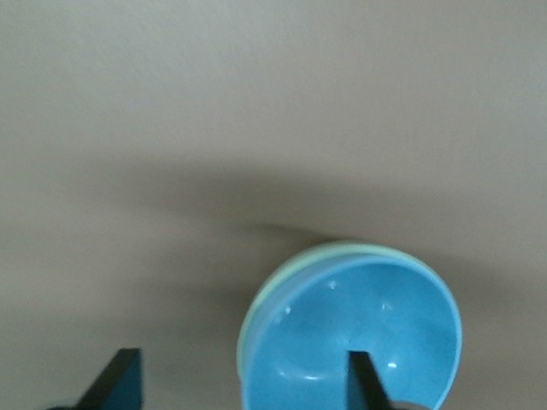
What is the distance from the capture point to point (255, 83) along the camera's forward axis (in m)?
0.280

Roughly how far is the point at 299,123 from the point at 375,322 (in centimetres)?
14.1

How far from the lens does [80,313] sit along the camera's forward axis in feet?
0.999

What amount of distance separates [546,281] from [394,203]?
13.2cm

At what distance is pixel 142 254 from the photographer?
0.299m

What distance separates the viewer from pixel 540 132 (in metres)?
0.304

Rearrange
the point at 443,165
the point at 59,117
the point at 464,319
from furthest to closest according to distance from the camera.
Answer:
1. the point at 464,319
2. the point at 443,165
3. the point at 59,117

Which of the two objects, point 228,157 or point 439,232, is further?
point 439,232

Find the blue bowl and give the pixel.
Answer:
(366, 345)

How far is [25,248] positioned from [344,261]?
0.658ft

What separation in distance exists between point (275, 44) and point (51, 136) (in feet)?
0.481

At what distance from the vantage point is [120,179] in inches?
11.26

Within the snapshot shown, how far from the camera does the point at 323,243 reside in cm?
30.9

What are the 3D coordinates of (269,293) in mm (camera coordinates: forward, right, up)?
(277, -2, -53)

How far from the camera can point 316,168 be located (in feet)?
0.972

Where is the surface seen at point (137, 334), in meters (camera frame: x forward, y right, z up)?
(0.312, -0.092, -0.088)

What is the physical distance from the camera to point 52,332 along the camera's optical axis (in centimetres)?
30.6

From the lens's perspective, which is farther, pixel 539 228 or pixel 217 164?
pixel 539 228
